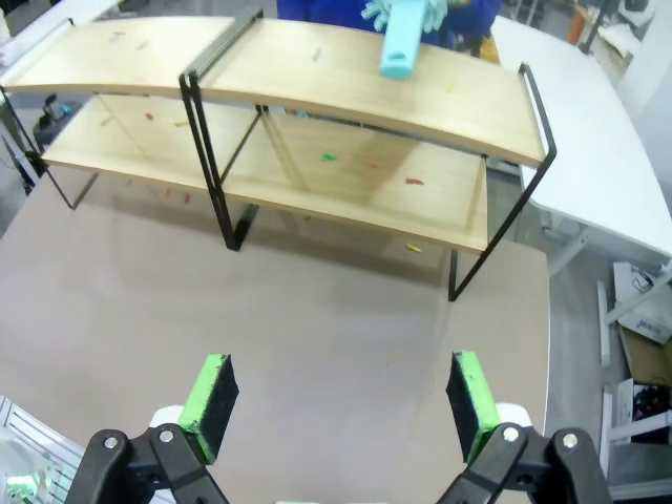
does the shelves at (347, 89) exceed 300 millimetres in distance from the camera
Yes.
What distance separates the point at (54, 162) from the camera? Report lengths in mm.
It's roughly 564 millimetres from the lens.
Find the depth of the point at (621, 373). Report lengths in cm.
Close to 130.9 centimetres.
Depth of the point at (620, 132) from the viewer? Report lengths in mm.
Depth: 1004 millimetres.
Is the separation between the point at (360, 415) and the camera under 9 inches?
No.
